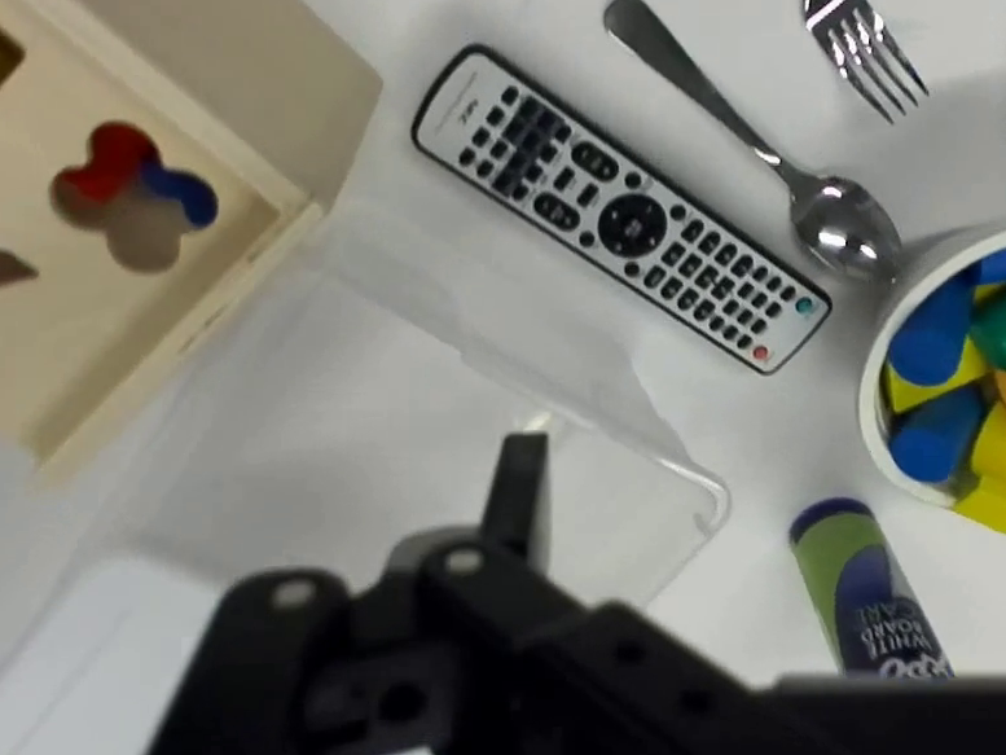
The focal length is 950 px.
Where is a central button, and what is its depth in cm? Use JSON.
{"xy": [631, 219], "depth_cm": 41.8}
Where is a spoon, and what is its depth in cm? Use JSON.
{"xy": [838, 216], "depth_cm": 43.7}
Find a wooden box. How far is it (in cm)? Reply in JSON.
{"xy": [14, 18], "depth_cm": 23.7}
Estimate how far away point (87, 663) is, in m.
0.314
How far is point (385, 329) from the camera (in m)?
0.448
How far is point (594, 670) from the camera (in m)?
0.089
